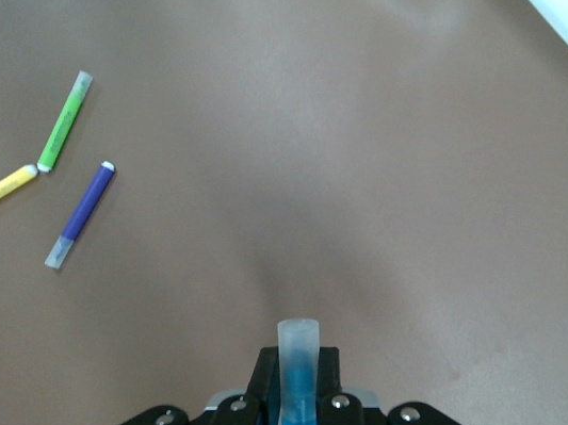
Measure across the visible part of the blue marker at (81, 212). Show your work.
Actual size ≈ 13.2 cm
Edge pixels: (51, 266), (110, 163)
Size in the image = √((110 - 51)² + (266 - 163)²) = 119 px
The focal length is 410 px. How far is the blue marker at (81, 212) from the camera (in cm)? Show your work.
Depth = focal length × actual size / size in the image = 410 × 13.2 / 119 = 45.5 cm
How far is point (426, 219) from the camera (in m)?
0.40
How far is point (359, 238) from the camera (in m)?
0.41
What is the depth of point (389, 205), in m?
0.41
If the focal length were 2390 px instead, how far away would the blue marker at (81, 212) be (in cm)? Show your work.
Depth = focal length × actual size / size in the image = 2390 × 13.2 / 119 = 265.1 cm
